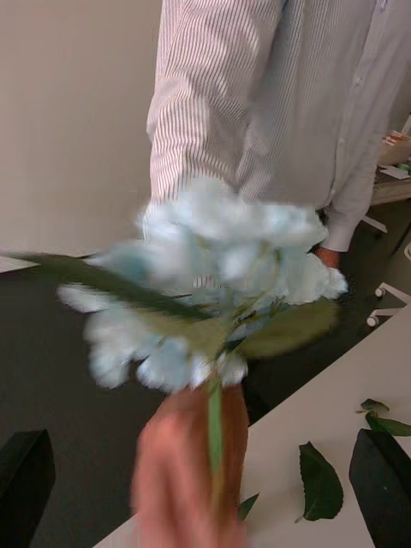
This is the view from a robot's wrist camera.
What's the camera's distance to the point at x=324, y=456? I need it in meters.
0.5 m
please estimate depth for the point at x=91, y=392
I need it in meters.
1.3 m
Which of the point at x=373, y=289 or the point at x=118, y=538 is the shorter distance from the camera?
the point at x=118, y=538
